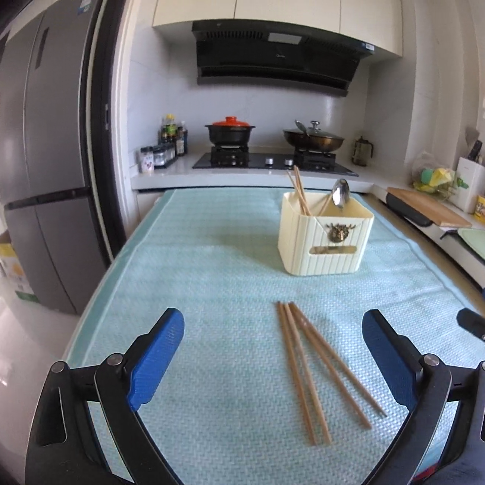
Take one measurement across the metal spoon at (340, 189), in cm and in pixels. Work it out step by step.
Real size ≈ 6.5 cm
Endpoints: (339, 208), (342, 178)
Size in pixels = √((342 − 339)² + (208 − 178)²) = 30 px
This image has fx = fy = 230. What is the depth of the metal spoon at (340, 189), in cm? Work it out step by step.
Depth = focal length × real size ÷ size in pixels = 230 × 6.5 ÷ 30 = 49.8 cm
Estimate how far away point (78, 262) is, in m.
0.84
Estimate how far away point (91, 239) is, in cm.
79.5
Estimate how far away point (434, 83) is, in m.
0.73
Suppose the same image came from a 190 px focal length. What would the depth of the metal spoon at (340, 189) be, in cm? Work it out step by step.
Depth = focal length × real size ÷ size in pixels = 190 × 6.5 ÷ 30 = 41.2 cm
